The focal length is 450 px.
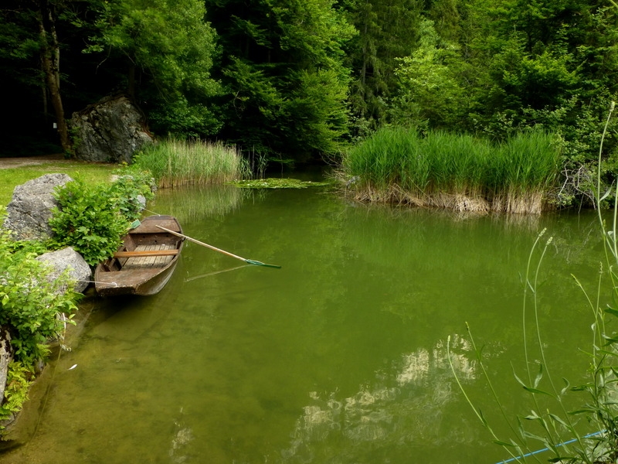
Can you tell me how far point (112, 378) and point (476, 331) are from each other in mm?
3602

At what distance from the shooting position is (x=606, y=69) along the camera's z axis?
39.0 ft

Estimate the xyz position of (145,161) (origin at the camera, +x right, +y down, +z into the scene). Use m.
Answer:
(-4.63, -2.00, 12.66)

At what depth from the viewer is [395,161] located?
438 inches

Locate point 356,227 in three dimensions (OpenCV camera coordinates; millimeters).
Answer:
(992, -89, 9344)

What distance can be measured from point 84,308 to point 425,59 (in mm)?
15319

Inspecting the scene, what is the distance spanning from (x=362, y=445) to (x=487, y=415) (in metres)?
1.03

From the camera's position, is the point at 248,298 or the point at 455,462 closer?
the point at 455,462

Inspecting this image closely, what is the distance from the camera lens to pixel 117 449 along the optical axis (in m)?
2.99

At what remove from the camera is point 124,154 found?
14.6 m

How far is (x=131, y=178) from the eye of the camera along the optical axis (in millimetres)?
9148

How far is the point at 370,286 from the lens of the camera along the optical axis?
6.09 m

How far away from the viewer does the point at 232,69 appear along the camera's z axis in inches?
672

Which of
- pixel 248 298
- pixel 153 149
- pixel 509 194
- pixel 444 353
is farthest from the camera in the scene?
pixel 153 149

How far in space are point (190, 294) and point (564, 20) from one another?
13103mm

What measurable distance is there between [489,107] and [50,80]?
13445 mm

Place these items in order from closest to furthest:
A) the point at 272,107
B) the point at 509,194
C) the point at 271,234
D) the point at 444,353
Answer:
the point at 444,353, the point at 271,234, the point at 509,194, the point at 272,107

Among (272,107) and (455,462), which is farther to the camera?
(272,107)

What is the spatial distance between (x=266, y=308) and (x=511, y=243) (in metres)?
5.15

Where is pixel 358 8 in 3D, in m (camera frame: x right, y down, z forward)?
(2.25, -10.26, 20.53)

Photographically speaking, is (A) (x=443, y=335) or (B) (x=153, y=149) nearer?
(A) (x=443, y=335)

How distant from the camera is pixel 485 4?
1407 centimetres

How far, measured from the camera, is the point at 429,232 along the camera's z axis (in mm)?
9008
